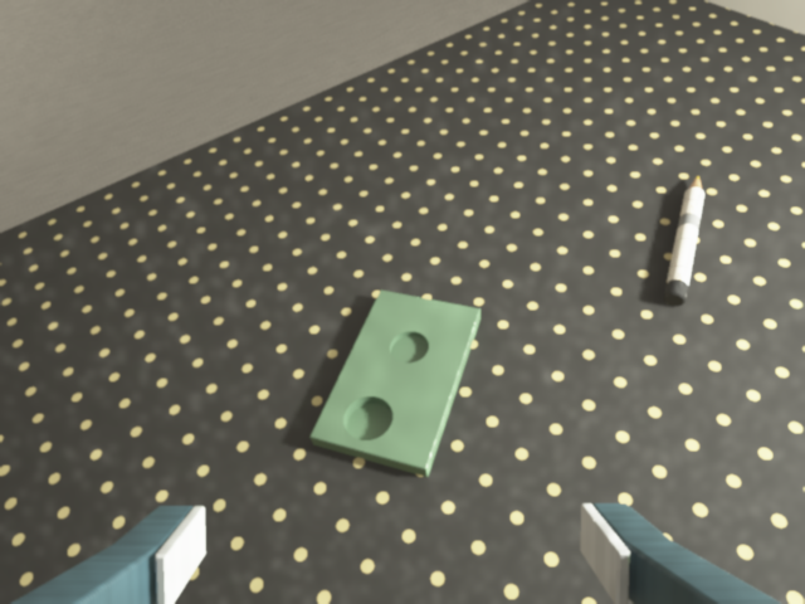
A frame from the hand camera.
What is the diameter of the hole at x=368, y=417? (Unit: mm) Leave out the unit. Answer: 29
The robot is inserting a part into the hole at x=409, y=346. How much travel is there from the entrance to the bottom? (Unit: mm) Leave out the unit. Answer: 5
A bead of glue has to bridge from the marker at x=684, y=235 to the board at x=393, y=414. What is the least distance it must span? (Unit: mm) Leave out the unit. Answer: 119
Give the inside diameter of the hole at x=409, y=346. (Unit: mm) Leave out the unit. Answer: 25
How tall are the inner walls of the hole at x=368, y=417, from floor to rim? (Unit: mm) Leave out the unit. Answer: 9
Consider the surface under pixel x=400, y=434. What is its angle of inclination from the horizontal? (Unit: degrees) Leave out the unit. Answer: 0
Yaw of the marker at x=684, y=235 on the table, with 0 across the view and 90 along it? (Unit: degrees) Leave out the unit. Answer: 67
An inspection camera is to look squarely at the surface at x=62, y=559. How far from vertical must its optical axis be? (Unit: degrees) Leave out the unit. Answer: 0
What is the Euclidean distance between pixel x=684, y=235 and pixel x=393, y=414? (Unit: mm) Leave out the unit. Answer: 239
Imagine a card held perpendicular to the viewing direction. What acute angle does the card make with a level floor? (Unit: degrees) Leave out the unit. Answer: 41
